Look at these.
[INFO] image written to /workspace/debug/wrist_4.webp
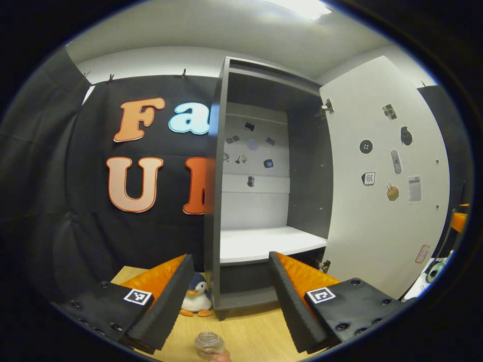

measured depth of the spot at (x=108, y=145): 24.9 inches
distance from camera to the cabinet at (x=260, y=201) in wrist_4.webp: 25.9 inches
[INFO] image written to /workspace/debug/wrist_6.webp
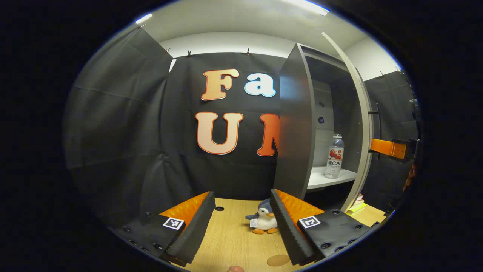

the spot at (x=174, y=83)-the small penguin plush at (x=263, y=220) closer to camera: The small penguin plush at (x=263, y=220)
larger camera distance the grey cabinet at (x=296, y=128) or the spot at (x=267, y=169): The spot at (x=267, y=169)
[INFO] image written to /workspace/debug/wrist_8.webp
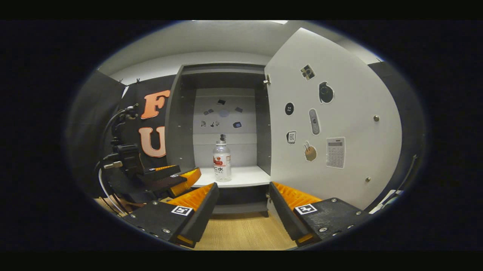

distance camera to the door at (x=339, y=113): 5.1 inches
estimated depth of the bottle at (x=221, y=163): 18.3 inches
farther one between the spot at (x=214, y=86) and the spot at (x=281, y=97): The spot at (x=214, y=86)
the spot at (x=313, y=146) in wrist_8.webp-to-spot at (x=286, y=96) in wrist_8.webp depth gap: 4.0 inches
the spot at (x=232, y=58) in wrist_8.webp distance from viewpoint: 57.7 inches
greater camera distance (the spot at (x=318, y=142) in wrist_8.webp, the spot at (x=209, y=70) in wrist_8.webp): The spot at (x=209, y=70) in wrist_8.webp
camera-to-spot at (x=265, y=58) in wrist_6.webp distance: 32.3 inches
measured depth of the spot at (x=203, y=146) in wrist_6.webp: 30.2 inches
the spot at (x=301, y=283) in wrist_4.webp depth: 3.4 inches
